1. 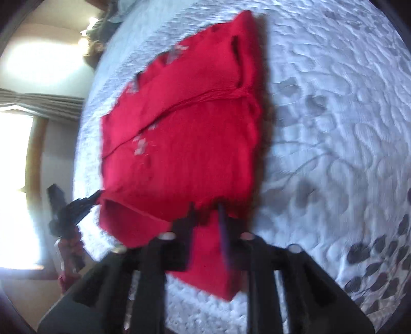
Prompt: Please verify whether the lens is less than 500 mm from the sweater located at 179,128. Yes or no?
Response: Yes.

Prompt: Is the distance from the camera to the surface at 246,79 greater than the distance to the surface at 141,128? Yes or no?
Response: No.

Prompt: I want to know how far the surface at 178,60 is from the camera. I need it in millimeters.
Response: Approximately 230 mm.

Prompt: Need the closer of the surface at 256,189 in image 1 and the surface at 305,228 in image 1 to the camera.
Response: The closer one is the surface at 305,228 in image 1.

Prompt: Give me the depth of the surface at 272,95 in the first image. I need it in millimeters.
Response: Looks like 145 mm.

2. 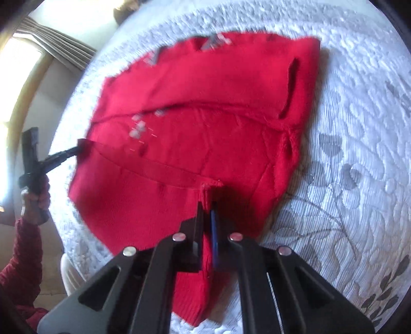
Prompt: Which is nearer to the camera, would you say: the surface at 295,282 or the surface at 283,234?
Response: The surface at 295,282 is the nearer one.

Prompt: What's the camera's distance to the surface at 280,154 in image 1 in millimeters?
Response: Approximately 138 mm.

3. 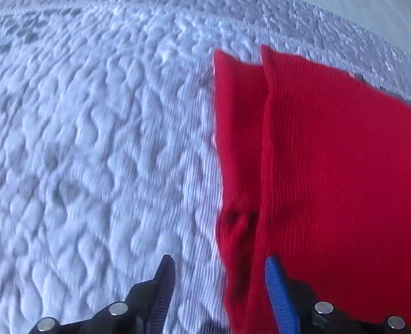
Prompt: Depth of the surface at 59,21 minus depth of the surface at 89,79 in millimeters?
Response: 40 mm farther.

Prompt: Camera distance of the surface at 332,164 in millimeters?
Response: About 189 mm.

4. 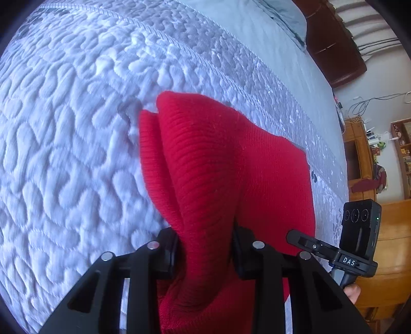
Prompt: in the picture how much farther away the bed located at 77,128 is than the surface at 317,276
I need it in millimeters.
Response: My estimate is 35 mm.

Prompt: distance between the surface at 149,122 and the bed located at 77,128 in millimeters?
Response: 58 mm

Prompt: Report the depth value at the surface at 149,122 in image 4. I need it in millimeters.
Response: That's 108 mm.

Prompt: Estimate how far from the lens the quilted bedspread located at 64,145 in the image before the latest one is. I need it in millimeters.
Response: It's roughly 171 mm from the lens.

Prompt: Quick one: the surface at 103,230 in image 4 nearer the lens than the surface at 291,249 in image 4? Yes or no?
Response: Yes.

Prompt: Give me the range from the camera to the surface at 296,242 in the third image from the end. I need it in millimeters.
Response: 109 mm or so.

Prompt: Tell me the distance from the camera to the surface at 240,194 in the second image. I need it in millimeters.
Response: Estimated at 139 mm.

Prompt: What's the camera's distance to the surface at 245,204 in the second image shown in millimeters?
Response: The depth is 135 mm.

